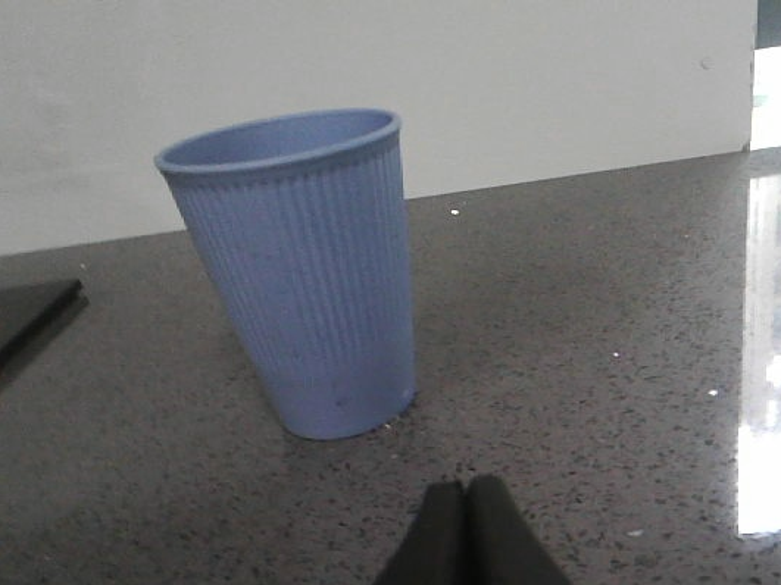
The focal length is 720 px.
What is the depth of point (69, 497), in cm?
26.3
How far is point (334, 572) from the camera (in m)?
0.211
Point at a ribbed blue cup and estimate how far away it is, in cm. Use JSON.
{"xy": [293, 206], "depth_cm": 21.9}
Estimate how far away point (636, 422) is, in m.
0.257
